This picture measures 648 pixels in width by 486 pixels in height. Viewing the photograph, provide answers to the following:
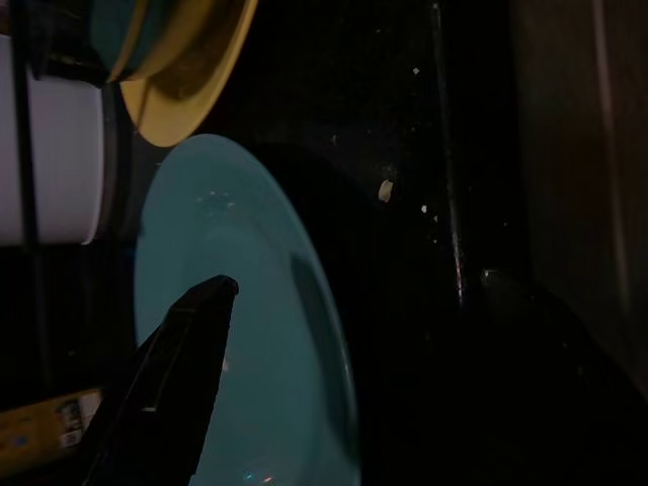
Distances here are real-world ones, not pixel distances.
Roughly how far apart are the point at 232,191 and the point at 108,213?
9.79 inches

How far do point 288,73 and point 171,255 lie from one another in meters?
0.129

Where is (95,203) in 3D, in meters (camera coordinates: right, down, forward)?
(-0.202, -0.034, 0.351)

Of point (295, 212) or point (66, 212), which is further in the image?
point (66, 212)

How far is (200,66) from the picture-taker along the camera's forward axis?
178 mm

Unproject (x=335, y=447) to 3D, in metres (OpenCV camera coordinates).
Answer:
(0.003, 0.066, 0.129)

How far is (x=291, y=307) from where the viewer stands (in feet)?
0.506

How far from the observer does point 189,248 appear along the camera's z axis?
0.222 meters

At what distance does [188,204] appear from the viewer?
0.679ft

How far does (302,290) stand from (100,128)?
11.23 inches

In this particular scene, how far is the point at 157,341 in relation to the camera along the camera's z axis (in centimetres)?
7.8

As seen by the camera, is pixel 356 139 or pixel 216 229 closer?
pixel 356 139

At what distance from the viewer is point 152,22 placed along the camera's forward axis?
0.149m

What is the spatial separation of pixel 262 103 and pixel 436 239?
10.4cm

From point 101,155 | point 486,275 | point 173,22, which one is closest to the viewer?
point 486,275

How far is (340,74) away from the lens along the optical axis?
135mm

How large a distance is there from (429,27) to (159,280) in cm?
20.5

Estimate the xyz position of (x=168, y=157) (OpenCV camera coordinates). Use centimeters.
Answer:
(-7.8, -4.2, 19.9)

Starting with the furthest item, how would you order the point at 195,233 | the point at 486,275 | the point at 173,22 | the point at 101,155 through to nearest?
1. the point at 101,155
2. the point at 195,233
3. the point at 173,22
4. the point at 486,275

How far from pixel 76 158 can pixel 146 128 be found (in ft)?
0.450

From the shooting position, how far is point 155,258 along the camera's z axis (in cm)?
24.0

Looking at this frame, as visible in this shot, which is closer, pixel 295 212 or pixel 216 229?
pixel 295 212

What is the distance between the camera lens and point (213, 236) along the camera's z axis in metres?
0.205
